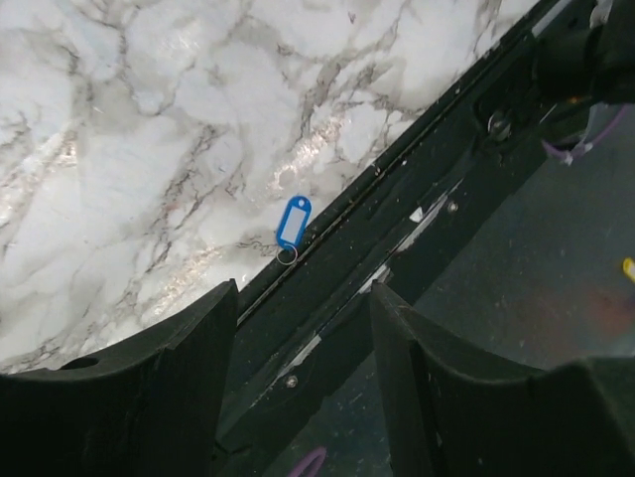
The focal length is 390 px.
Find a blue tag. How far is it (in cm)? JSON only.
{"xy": [292, 228], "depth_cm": 34.7}
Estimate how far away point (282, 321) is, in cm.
36.2
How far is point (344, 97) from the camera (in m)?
0.344
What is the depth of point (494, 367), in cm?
7.0
